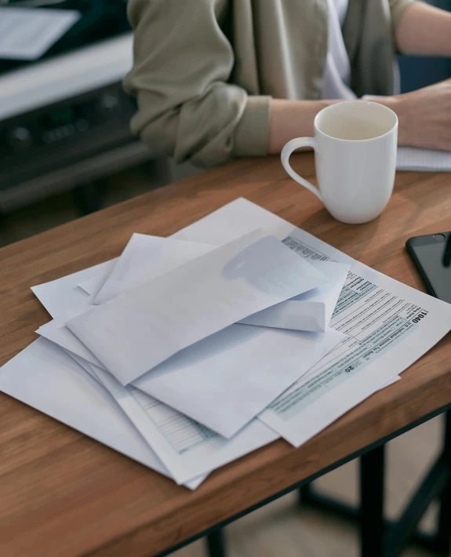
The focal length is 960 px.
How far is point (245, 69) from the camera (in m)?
1.118
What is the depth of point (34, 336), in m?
0.879
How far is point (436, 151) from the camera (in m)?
1.017
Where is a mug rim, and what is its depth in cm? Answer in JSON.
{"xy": [354, 103], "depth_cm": 96.1}
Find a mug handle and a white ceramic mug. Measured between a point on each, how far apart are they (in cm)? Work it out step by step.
Mug handle: pixel (288, 167), depth ≈ 95.8 cm
White ceramic mug: pixel (351, 158), depth ≈ 90.1 cm
Offset across the image ≈ 5.6 cm
Depth offset = 95.8 − 90.1 = 5.7 cm
Straight-line distance = √(offset across the image² + depth offset²) = √(5.6² + 5.7²) = 8.0 cm
